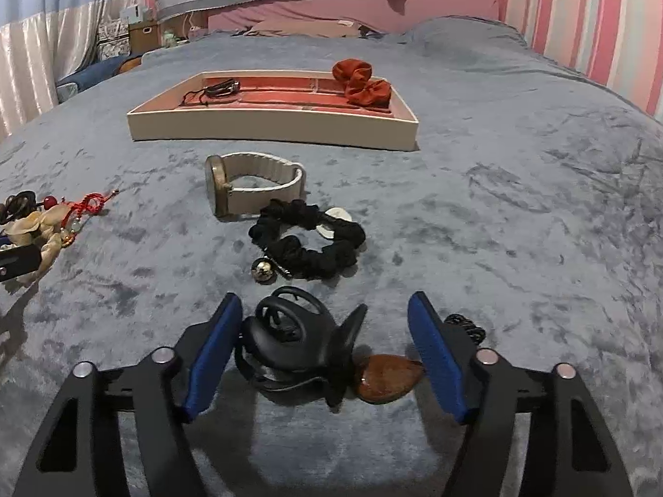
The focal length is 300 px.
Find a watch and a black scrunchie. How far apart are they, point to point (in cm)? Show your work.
Watch: at (227, 200), depth ≈ 19.3 cm
Black scrunchie: at (302, 262), depth ≈ 16.7 cm
Difference in the image plane ≈ 6.5 cm
Depth difference = 19.3 − 16.7 = 2.6 cm
Total distance = √(difference in the image plane² + depth difference²) = √(6.5² + 2.6²) = 7.0 cm
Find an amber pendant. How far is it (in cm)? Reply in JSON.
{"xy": [382, 377], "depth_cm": 12.0}
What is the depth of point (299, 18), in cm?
159.4
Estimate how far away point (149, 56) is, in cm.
158.9
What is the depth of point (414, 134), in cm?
28.7
